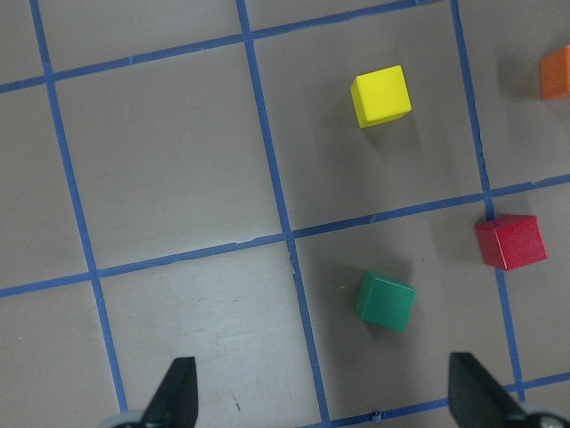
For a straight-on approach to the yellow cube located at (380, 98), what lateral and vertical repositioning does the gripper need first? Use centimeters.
9 centimeters to the right; 15 centimeters up
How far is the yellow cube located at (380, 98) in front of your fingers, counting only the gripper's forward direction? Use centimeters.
30 centimeters
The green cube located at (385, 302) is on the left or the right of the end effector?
right
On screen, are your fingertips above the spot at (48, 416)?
yes
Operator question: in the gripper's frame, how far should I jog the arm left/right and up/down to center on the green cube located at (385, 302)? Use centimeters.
9 centimeters to the right; 7 centimeters down
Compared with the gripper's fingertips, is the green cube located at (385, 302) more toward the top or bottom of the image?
top
